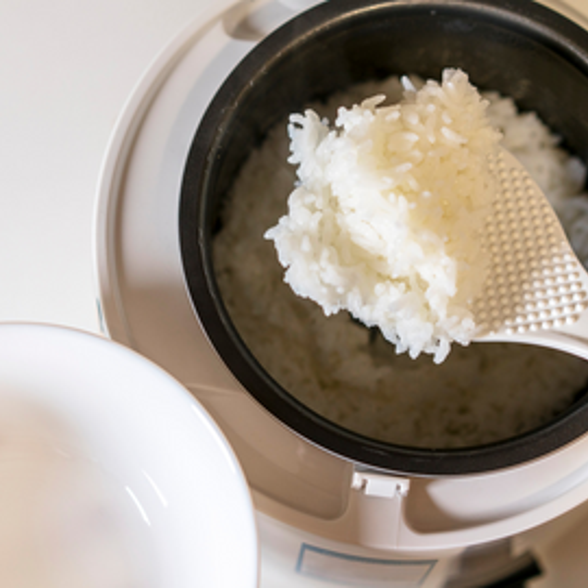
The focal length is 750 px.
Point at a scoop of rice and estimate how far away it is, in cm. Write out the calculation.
Location: (395, 212)
Endpoints: (384, 336), (406, 79)
Span in pixels = √((406 - 384)² + (336 - 79)²) = 258 px
Physical span ≈ 8.7 cm
Depth = focal length × physical span / span in pixels = 750 × 8.7 / 258 = 25.3 cm
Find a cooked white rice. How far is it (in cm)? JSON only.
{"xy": [371, 362], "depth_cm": 31.3}
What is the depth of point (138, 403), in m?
0.230
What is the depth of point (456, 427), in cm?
30.7
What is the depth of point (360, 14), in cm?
27.1
